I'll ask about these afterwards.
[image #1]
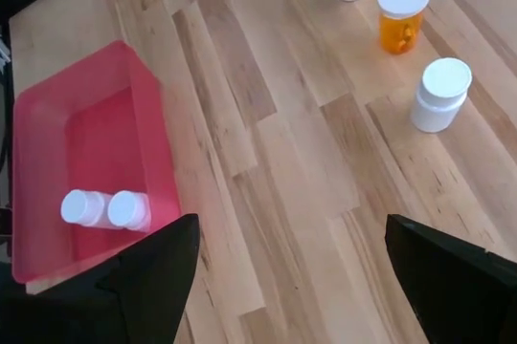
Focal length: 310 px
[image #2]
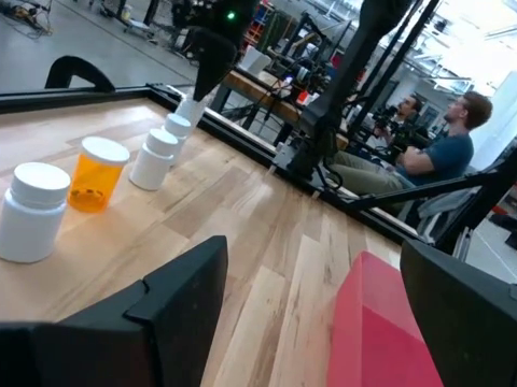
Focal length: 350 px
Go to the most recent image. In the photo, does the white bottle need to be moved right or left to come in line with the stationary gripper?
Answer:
Right
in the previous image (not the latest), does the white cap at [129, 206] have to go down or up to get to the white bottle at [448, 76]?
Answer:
Up
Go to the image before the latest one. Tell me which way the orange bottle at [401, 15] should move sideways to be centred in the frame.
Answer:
Left
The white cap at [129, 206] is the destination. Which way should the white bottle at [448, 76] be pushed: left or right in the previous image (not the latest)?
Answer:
Left
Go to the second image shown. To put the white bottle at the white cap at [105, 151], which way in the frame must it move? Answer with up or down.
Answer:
Up
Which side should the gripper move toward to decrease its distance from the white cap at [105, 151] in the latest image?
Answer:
Left
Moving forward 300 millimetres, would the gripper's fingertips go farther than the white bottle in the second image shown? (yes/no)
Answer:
Yes
